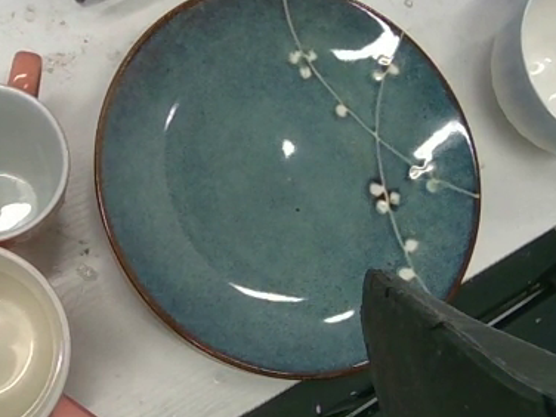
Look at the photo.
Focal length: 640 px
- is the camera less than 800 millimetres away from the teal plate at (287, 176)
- Yes
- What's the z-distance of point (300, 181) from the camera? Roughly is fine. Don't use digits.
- Three hundred fifty-seven millimetres
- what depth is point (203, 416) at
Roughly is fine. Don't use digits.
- Three hundred forty-five millimetres
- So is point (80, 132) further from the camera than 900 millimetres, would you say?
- No
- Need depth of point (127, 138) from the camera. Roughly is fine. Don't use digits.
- Three hundred fourteen millimetres
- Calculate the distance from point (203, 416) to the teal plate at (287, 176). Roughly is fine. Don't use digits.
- One hundred thirty-eight millimetres
